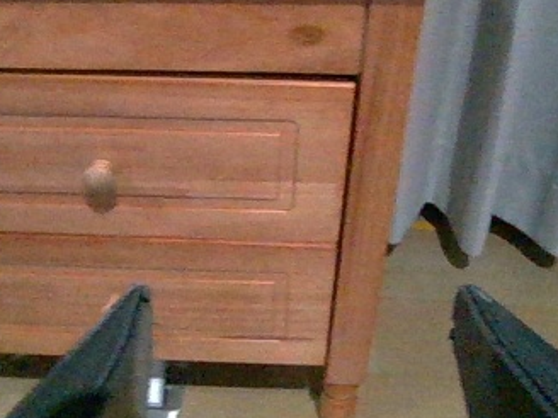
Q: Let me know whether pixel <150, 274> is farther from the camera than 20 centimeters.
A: Yes
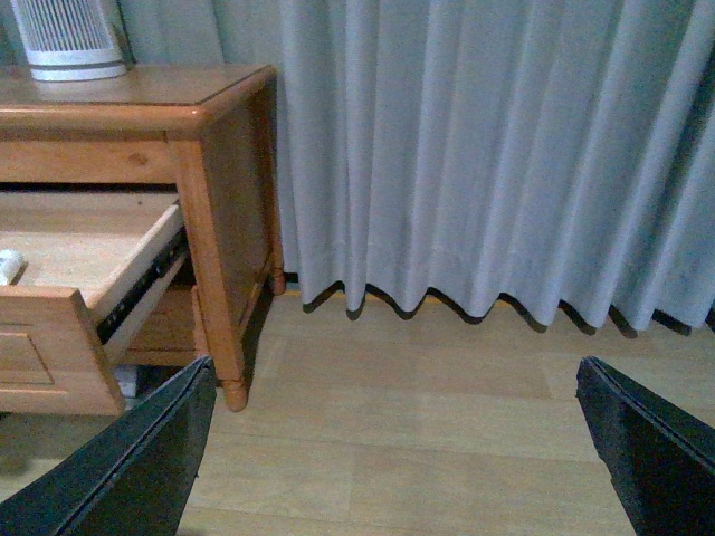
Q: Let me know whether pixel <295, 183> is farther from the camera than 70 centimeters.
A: Yes
